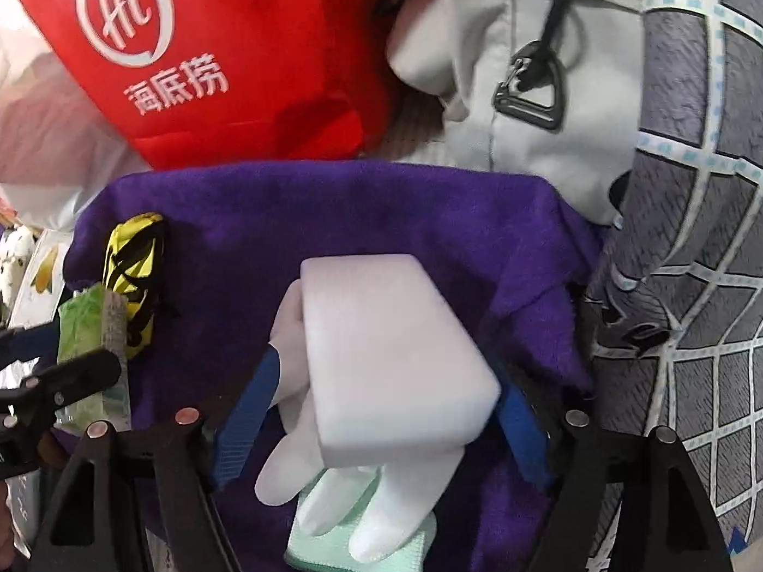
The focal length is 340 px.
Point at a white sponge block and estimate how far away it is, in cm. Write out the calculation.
Position in the image: (397, 353)
Edge pixels: (308, 365), (476, 347)
Size in pixels = sqrt((476 - 308)^2 + (365 - 347)^2) = 169 px
Actual size: about 5.0 cm
Depth = focal length * actual size / size in pixels = 340 * 5.0 / 169 = 10.1 cm
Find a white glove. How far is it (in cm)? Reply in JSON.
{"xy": [314, 463], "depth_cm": 10.8}
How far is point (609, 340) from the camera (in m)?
0.10
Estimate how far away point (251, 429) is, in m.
0.08
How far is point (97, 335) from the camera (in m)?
0.12
